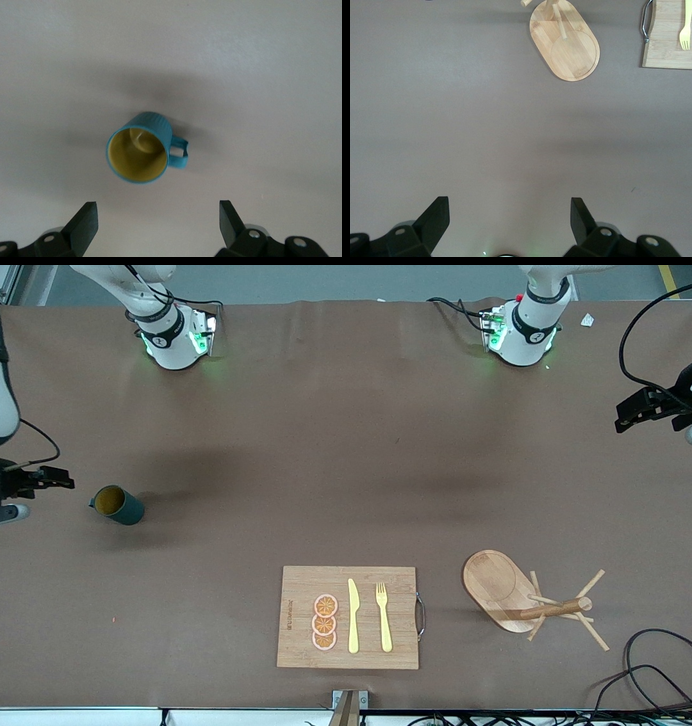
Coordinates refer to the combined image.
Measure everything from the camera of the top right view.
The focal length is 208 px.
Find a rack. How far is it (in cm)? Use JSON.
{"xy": [572, 46], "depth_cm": 53.9}
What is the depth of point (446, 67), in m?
0.563
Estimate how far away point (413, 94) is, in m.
0.579
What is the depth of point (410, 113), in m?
0.591
